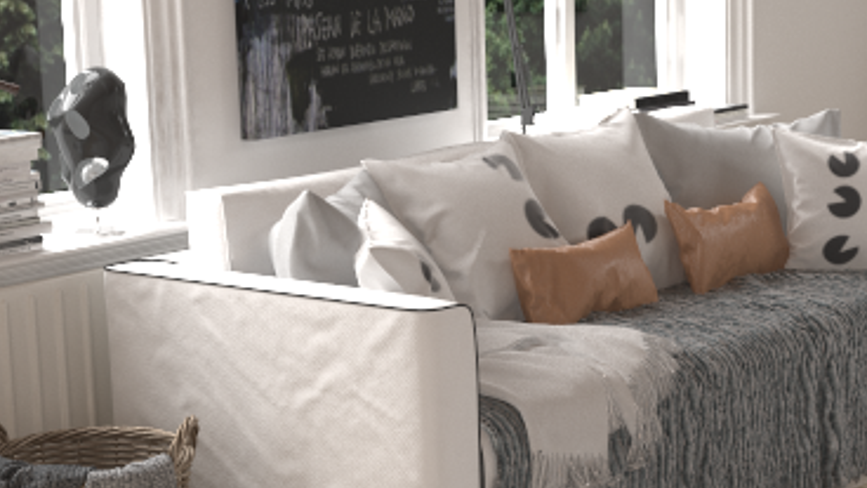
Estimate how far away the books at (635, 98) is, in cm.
558.9
